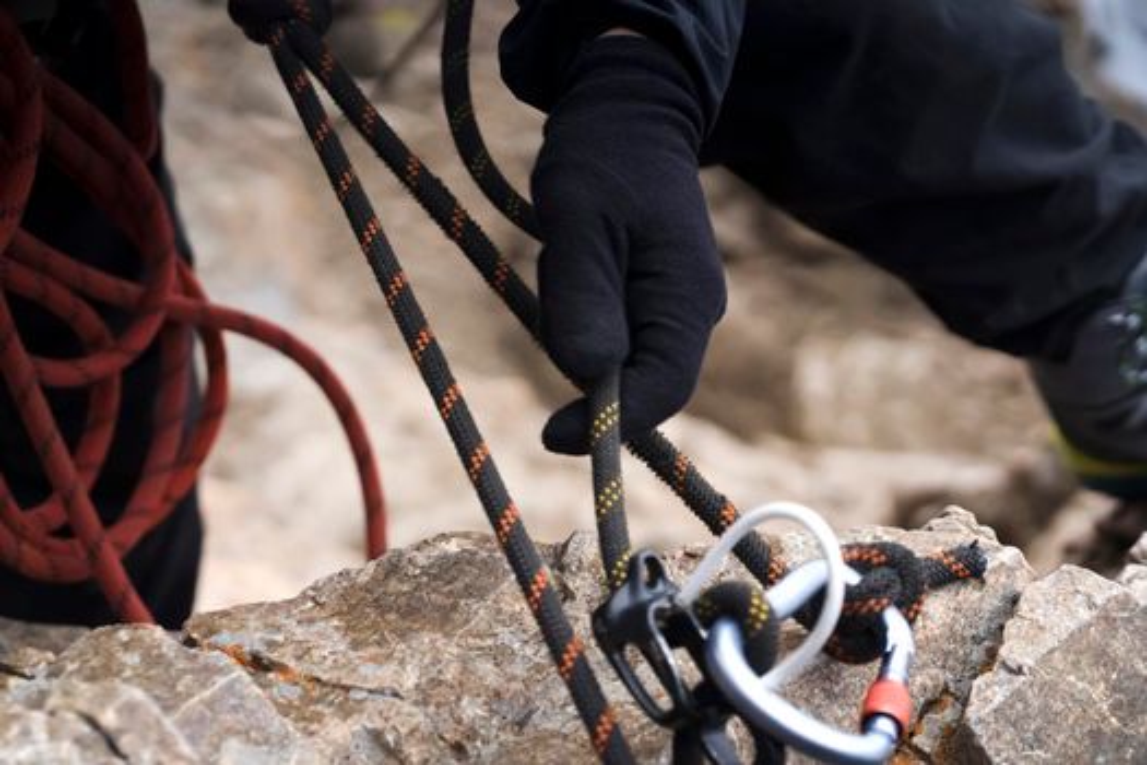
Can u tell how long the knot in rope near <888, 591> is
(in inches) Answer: about 3 inches
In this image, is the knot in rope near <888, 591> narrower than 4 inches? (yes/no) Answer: yes
